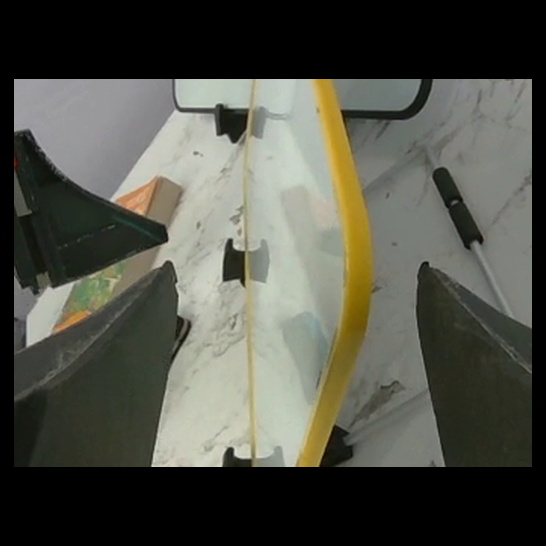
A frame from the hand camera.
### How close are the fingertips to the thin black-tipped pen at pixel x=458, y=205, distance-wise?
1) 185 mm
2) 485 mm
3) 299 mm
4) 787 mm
1

